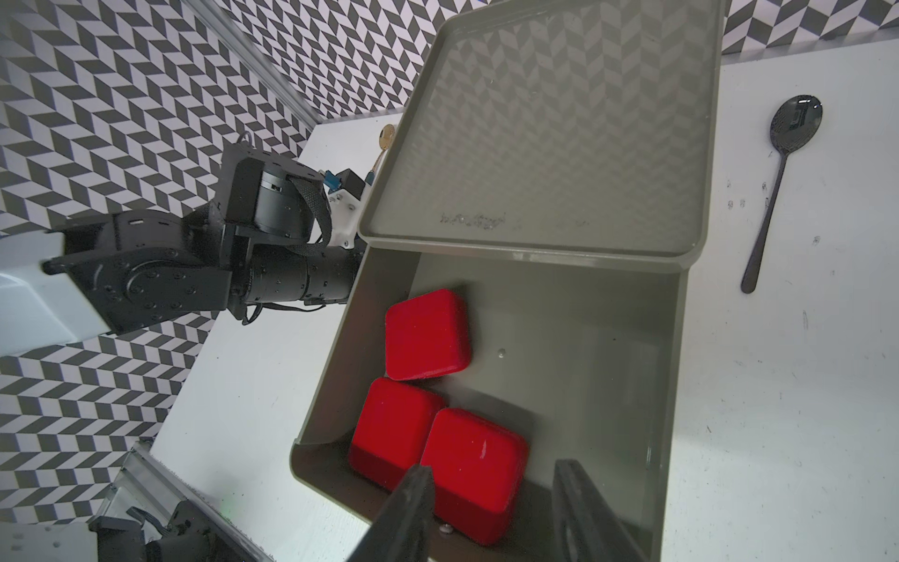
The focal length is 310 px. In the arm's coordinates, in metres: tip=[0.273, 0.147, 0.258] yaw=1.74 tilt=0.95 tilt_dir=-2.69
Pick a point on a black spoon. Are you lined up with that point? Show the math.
Black spoon: at (797, 118)
Where the gripper would land if lowered vertically: (546, 464)
Gap right in the picture ≈ 0.254 m
Gap up in the picture ≈ 0.292 m
Picture right, in the arm's axes = (cos(yaw), sin(yaw)) = (cos(1.74), sin(1.74)) = (-0.168, 0.986)
Picture up, in the arm's axes = (-sin(yaw), cos(yaw)) = (-0.986, -0.168)
Move = gap right × picture right + gap up × picture up = 0.254 × (-0.168, 0.986) + 0.292 × (-0.986, -0.168) = (-0.331, 0.201) m
New position = tip + move = (0.273, 0.147) + (-0.331, 0.201) = (-0.058, 0.348) m
Length of the move = √((-0.331)² + 0.201²) = 0.387 m
Lined up (within 0.02 m)? 0.387 ≥ 0.02, so no
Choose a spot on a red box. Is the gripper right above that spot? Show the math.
Red box: at (429, 346)
Where the gripper would land if lowered vertically: (546, 464)
Gap right in the picture ≈ -0.068 m
Gap up in the picture ≈ 0.064 m
Picture right, in the arm's axes = (cos(yaw), sin(yaw)) = (cos(1.74), sin(1.74)) = (-0.168, 0.986)
Picture up, in the arm's axes = (-sin(yaw), cos(yaw)) = (-0.986, -0.168)
Move = gap right × picture right + gap up × picture up = -0.068 × (-0.168, 0.986) + 0.064 × (-0.986, -0.168) = (-0.052, -0.078) m
New position = tip + move = (0.273, 0.147) + (-0.052, -0.078) = (0.221, 0.069) m
Length of the move = √((-0.052)² + (-0.078)²) = 0.094 m
Lined up (within 0.02 m)? 0.094 ≥ 0.02, so no
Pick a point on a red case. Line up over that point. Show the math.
Red case: at (401, 408)
Where the gripper would land if lowered vertically: (546, 464)
Gap right in the picture ≈ -0.087 m
Gap up in the picture ≈ 0.028 m
Picture right, in the arm's axes = (cos(yaw), sin(yaw)) = (cos(1.74), sin(1.74)) = (-0.168, 0.986)
Picture up, in the arm's axes = (-sin(yaw), cos(yaw)) = (-0.986, -0.168)
Move = gap right × picture right + gap up × picture up = -0.087 × (-0.168, 0.986) + 0.028 × (-0.986, -0.168) = (-0.013, -0.090) m
New position = tip + move = (0.273, 0.147) + (-0.013, -0.090) = (0.260, 0.057) m
Length of the move = √((-0.013)² + (-0.090)²) = 0.091 m
Lined up before the move (within 0.02 m)? 0.091 ≥ 0.02, so no
